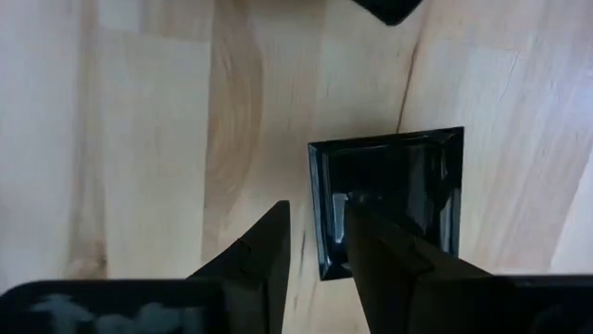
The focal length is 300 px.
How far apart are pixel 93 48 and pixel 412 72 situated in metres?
0.134

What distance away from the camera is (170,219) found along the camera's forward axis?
14.3 centimetres

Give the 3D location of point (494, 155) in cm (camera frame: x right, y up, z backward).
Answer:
(9.3, 0.5, -13.9)

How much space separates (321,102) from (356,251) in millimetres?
66

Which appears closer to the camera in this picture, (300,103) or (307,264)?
(300,103)

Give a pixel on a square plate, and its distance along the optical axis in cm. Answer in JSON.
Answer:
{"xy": [394, 200], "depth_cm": 13.7}

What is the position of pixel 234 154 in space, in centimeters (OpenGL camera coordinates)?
(-2.7, 0.6, -13.3)

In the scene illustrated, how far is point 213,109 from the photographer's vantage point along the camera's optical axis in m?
0.128

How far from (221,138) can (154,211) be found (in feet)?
0.161

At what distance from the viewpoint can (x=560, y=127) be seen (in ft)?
0.449

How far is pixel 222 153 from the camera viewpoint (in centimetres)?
13.3

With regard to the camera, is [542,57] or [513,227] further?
[513,227]

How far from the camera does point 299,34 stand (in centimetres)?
12.2

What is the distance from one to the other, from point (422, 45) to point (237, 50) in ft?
0.253

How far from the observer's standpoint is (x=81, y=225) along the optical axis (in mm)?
142

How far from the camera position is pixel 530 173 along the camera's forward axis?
142mm

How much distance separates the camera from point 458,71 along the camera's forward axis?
12.8cm

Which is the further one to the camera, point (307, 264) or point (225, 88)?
point (307, 264)
